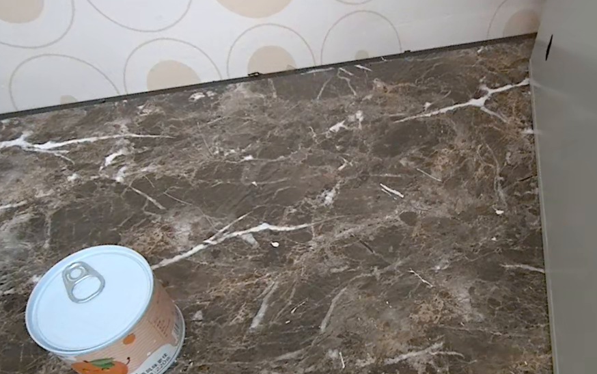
Prompt: what is distance of the spot at (492, 62) to the camera
A) 1905 mm B) 547 mm C) 1021 mm
Response: B

Prompt: Give me the depth of the spot at (322, 327).
A) 211 mm B) 354 mm C) 596 mm D) 1001 mm
Response: B

Prompt: camera to the spot at (394, 9) distance pls
A) 578 mm B) 816 mm C) 1152 mm
Response: A

Prompt: The spot at (279, 156) — depth?
A) 483 mm B) 234 mm C) 114 mm D) 55 mm
Response: A

Prompt: If you measured straight from the spot at (394, 9) to the spot at (30, 234) with a ruler, what would you get?
A) 274 mm B) 435 mm
Response: B

Prompt: Measure how far the spot at (279, 156) and the spot at (492, 62) are from each other.
A) 284 mm B) 162 mm C) 497 mm
Response: A

